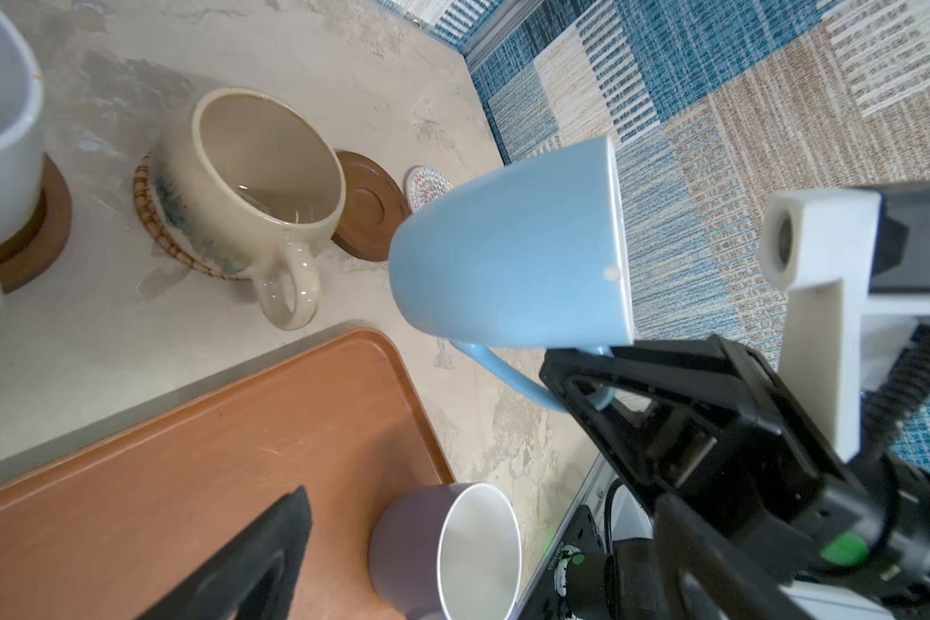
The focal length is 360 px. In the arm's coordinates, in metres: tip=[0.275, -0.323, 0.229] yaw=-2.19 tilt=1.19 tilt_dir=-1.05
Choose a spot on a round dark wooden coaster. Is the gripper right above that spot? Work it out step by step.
Round dark wooden coaster: pixel (377, 210)
Where the gripper would land: (222, 532)
Offset right in the image ≈ 0.053 m
Offset up in the image ≈ 0.279 m
Image right, in the arm's axes = (cos(yaw), sin(yaw)) = (cos(-2.19), sin(-2.19)) = (-0.580, -0.814)
Image up, in the arm's axes = (-sin(yaw), cos(yaw)) = (0.814, -0.580)
Move = offset right × image right + offset up × image up = 0.053 × (-0.580, -0.814) + 0.279 × (0.814, -0.580) = (0.196, -0.205) m
New position = tip + move = (0.275, -0.323) + (0.196, -0.205) = (0.471, -0.528) m
Distance to move = √(0.196² + (-0.205)²) = 0.284 m
Lined up (within 0.02 m)? 0.284 ≥ 0.02, so no
